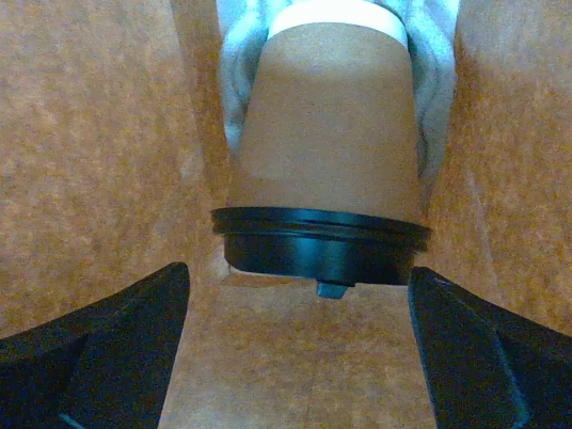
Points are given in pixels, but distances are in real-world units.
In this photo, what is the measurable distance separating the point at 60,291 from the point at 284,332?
4.74 inches

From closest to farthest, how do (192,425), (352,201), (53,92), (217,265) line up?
(53,92) < (352,201) < (192,425) < (217,265)

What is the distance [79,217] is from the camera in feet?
0.391

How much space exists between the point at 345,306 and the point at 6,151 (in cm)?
17.0

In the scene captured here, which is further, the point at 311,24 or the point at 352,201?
the point at 311,24

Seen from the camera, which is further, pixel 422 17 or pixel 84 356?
pixel 422 17

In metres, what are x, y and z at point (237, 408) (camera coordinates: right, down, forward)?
(-0.021, 0.083, 0.178)

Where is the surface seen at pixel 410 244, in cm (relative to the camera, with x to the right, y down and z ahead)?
(4.7, 1.1, 15.6)

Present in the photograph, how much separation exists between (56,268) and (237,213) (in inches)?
2.44

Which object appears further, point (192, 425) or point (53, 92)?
point (192, 425)

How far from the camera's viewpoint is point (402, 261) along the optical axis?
15.7 cm

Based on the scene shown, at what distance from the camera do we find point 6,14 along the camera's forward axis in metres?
0.092

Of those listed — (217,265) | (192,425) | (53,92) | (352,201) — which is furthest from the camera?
(217,265)

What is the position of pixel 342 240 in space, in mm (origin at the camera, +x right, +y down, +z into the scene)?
(19, 9, 143)

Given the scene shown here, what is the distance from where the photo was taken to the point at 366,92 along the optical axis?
0.163 metres

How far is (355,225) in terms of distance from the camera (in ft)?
0.469

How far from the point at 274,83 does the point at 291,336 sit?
120 mm

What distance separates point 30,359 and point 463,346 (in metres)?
0.089

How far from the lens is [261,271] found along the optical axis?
0.497ft

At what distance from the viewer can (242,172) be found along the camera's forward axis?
0.167 metres

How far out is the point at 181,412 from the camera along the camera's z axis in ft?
0.585

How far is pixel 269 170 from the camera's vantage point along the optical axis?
15.7 cm
